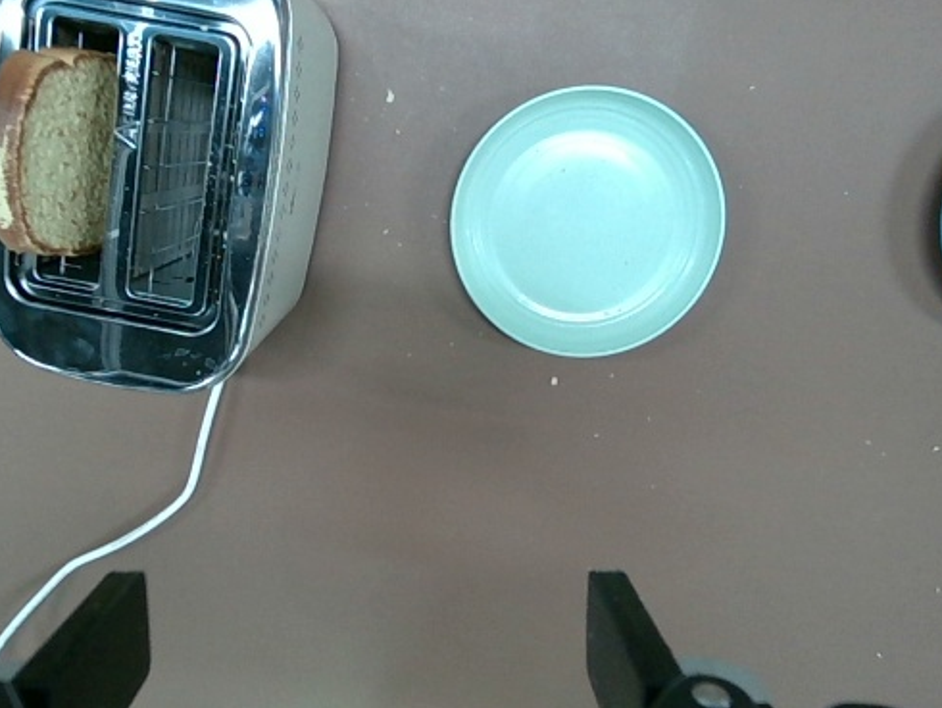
what is distance between the bread slice at (50, 118) and the plate at (589, 214)
I need it in millimetres.
=> 366 mm.
Would a ruler show the plate at (589, 214) as wider than 500 mm?
=> No.
Which is further into the scene, the plate at (589, 214) or the bread slice at (50, 118)?
=> The plate.
